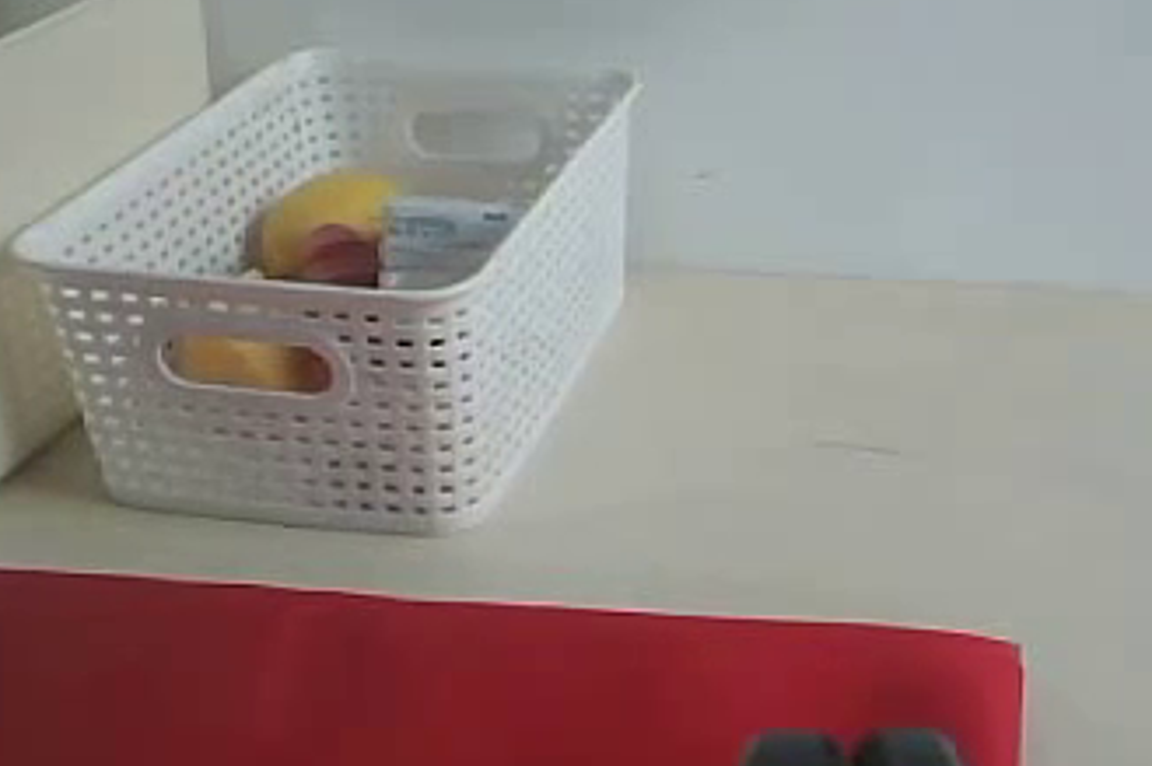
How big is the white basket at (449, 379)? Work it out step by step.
Physical size: about 20.9 cm
Edges: (31, 268), (614, 311)
Size in pixels = sqrt((614 - 31)^2 + (311 - 268)^2) = 585 px
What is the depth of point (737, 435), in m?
0.602
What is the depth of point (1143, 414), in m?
0.620
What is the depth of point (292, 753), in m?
0.441
